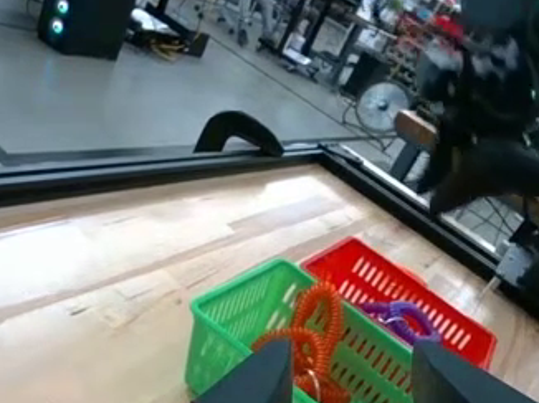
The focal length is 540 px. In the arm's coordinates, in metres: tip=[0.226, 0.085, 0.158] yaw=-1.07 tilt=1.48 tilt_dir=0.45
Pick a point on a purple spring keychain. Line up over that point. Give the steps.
Purple spring keychain: at (397, 311)
Spot straight below the gripper: below the picture
Gap right in the picture: about 0.111 m
Gap up in the picture: about 0.269 m
Picture right, in the arm's axes = (cos(yaw), sin(yaw)) = (cos(-1.07), sin(-1.07)) = (0.480, -0.877)
Picture up, in the arm's axes = (-sin(yaw), cos(yaw)) = (0.877, 0.480)
Move = gap right * picture right + gap up * picture up = 0.111 * (0.480, -0.877) + 0.269 * (0.877, 0.480) = (0.289, 0.032) m
Target = tip + move = (0.226, 0.085) + (0.289, 0.032) = (0.515, 0.117) m
Length of the move = sqrt(0.289^2 + 0.032^2) = 0.291 m
Lined up before the move (within 0.02 m)? 0.291 >= 0.02, so no
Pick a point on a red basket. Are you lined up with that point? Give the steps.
Red basket: at (371, 279)
Spot straight below the gripper: below the picture
Gap right in the picture: about 0.097 m
Gap up in the picture: about 0.322 m
Picture right, in the arm's axes = (cos(yaw), sin(yaw)) = (cos(-1.07), sin(-1.07)) = (0.480, -0.877)
Picture up, in the arm's axes = (-sin(yaw), cos(yaw)) = (0.877, 0.480)
Move = gap right * picture right + gap up * picture up = 0.097 * (0.480, -0.877) + 0.322 * (0.877, 0.480) = (0.329, 0.069) m
Target = tip + move = (0.226, 0.085) + (0.329, 0.069) = (0.555, 0.154) m
Length of the move = sqrt(0.329^2 + 0.069^2) = 0.336 m
Lined up (within 0.02 m)? 0.336 >= 0.02, so no
